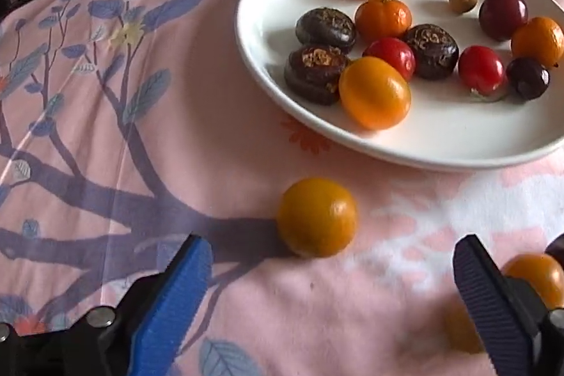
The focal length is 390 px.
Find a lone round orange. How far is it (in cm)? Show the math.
Location: (318, 217)
Endpoints: (275, 217), (358, 217)
Span in pixels = 358 - 275 = 83 px
True span ~ 3.6 cm
Depth = focal length * true span / span in pixels = 390 * 3.6 / 83 = 16.9 cm
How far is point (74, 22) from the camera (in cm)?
29.1
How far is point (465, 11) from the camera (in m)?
0.296
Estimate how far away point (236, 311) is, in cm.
16.1
